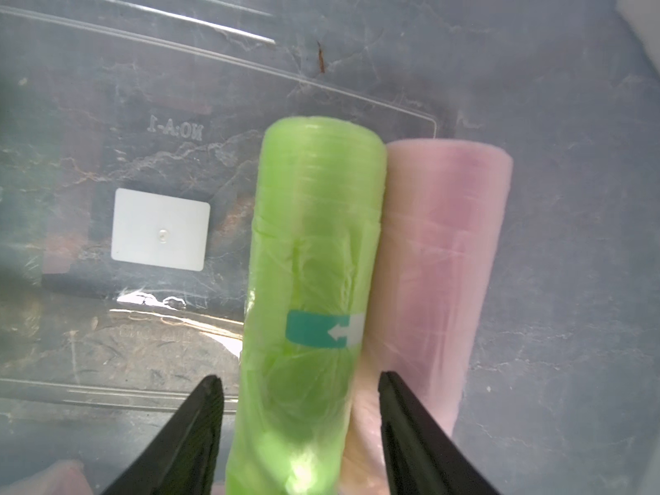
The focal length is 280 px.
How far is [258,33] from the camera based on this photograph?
0.390 ft

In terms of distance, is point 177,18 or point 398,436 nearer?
point 398,436

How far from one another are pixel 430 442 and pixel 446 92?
0.142m

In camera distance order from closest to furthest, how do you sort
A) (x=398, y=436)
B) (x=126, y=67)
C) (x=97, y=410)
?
(x=398, y=436) → (x=126, y=67) → (x=97, y=410)

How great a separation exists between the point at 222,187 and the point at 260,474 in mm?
109

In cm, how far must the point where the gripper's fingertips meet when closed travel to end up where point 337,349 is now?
2.1

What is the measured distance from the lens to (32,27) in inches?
3.84

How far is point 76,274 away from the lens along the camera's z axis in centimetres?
11.7

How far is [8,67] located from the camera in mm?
98

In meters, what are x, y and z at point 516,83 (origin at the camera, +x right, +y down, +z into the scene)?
(0.095, -0.080, 0.154)

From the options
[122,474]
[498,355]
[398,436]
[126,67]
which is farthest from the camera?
[498,355]

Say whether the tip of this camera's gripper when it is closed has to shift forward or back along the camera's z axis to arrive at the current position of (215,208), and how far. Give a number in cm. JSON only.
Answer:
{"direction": "forward", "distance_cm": 3.2}

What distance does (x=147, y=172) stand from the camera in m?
0.117

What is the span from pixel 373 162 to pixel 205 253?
0.088 meters

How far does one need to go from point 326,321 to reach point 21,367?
15.2 cm

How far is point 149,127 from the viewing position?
114mm

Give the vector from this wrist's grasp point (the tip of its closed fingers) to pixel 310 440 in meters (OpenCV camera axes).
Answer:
(0.004, 0.013, 0.000)

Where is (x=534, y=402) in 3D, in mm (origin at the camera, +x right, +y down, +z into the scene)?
(128, 92, 195)

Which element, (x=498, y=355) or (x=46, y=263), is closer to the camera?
(x=46, y=263)

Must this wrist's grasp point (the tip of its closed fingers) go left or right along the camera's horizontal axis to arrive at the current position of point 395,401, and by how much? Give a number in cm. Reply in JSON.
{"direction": "right", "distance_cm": 3.0}

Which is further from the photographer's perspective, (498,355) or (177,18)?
(498,355)

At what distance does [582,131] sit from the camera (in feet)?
0.553

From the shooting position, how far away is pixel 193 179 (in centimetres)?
12.3

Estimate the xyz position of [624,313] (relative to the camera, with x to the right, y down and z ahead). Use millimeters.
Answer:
(183, 39, 199)

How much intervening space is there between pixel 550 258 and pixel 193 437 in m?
0.200

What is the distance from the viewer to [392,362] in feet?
0.368
